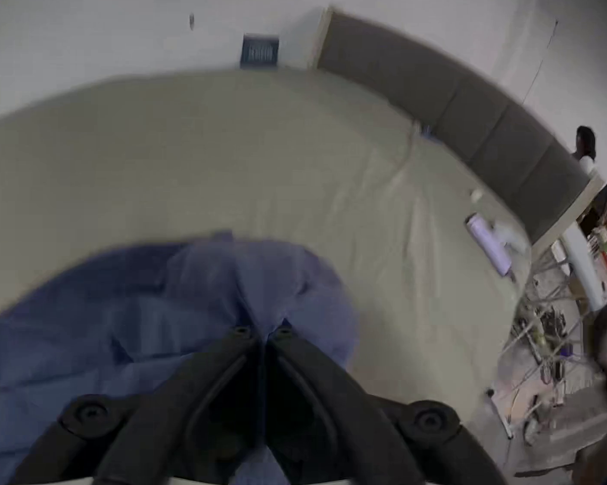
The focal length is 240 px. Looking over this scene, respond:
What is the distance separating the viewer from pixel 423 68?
589 mm

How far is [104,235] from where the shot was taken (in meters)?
0.212

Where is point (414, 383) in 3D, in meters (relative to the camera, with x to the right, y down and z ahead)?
(0.135, 0.167, 0.245)

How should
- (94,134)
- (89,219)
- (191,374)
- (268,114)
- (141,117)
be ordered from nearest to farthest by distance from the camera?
1. (191,374)
2. (89,219)
3. (94,134)
4. (141,117)
5. (268,114)

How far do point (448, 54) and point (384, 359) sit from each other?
2.728ft

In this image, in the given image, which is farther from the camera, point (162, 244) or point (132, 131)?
point (132, 131)

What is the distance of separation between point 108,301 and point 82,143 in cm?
30.8

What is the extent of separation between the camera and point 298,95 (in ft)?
1.876

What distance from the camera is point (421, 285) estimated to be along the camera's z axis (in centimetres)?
32.7

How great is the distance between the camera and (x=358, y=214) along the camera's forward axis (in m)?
0.360

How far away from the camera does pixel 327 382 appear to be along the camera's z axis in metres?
0.068

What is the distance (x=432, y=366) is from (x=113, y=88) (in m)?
0.848

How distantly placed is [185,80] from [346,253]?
59.8cm

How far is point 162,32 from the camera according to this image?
20.20 inches

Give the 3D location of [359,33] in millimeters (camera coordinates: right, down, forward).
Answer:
(254, -776, 686)

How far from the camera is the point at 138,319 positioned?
17.6 centimetres

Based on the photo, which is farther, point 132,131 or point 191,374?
point 132,131

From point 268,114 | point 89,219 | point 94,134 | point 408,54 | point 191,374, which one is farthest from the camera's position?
point 408,54

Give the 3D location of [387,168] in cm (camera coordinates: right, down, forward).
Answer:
(17.3, -14.5, 46.3)

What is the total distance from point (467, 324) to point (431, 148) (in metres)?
0.474

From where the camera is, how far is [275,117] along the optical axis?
461mm

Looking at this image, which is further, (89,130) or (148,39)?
(148,39)

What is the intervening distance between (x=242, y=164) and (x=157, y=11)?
2.399 feet
